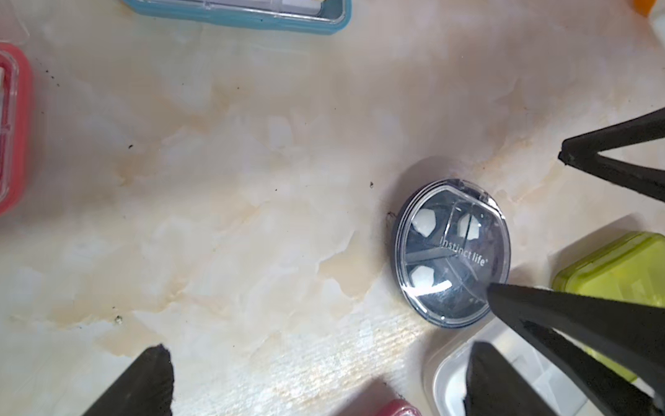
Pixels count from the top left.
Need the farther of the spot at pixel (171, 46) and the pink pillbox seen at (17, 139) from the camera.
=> spot at pixel (171, 46)
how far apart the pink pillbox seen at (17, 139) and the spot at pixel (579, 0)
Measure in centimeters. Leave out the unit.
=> 35.5
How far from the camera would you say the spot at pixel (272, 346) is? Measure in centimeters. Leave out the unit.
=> 21.8
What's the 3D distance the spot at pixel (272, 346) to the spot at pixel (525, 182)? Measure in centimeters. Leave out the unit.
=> 18.4
